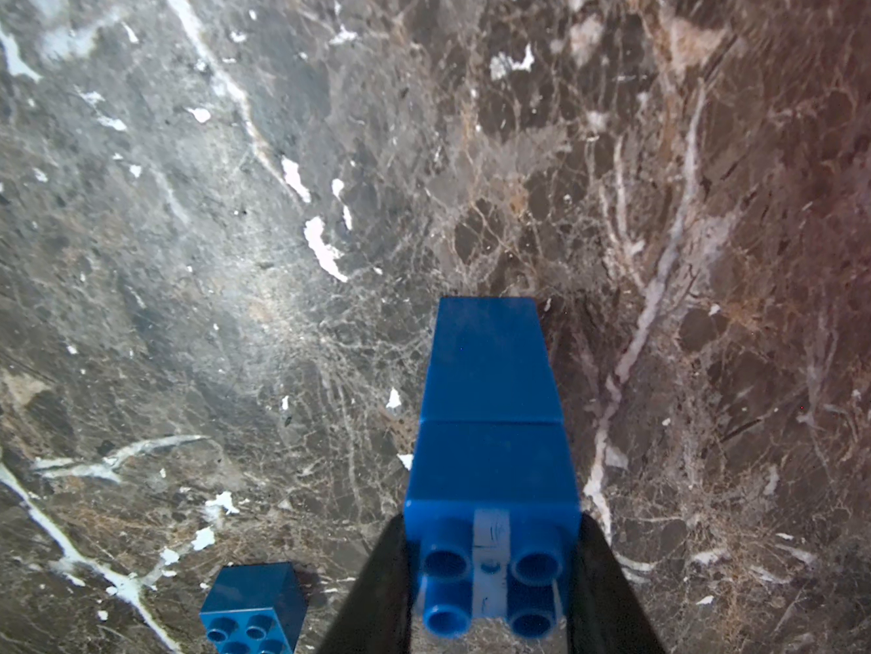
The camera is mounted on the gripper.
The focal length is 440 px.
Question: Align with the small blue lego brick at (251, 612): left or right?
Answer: left

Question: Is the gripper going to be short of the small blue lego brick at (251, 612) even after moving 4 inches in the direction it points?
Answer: nope

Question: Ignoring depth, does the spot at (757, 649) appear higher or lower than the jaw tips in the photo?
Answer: lower

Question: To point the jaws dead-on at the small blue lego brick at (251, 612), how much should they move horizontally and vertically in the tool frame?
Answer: left 3.8 inches, down 4.2 inches

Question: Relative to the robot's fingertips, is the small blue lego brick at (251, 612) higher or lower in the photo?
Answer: lower

